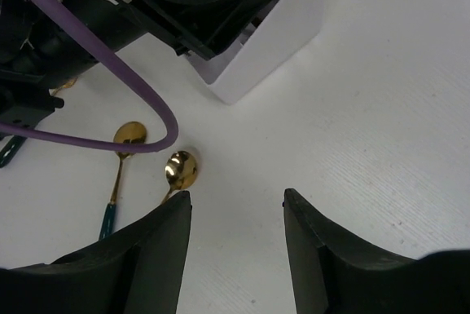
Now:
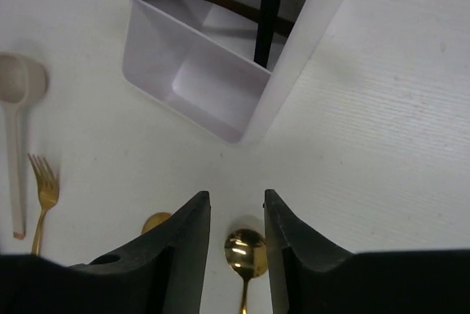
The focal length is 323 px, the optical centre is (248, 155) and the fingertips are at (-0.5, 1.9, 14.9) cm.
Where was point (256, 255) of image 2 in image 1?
[185, 166]
